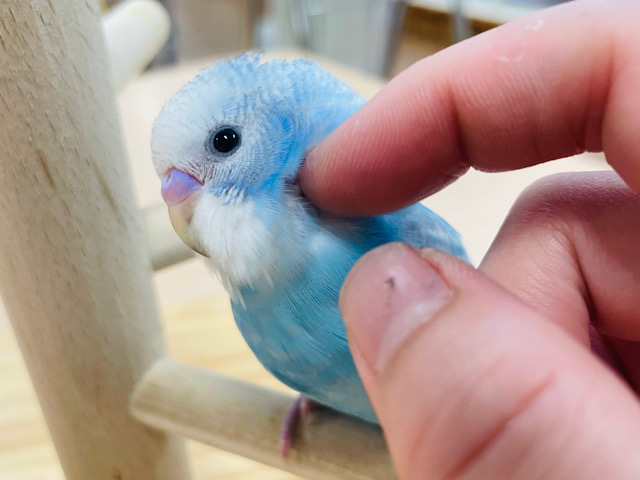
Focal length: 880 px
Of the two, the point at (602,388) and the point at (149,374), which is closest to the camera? the point at (602,388)
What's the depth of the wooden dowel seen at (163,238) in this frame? around 17.1cm
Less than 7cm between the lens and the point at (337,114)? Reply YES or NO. NO
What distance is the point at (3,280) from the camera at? around 14.6cm
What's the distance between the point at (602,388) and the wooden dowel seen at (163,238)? around 9.4cm
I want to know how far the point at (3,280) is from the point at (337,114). around 6.2cm
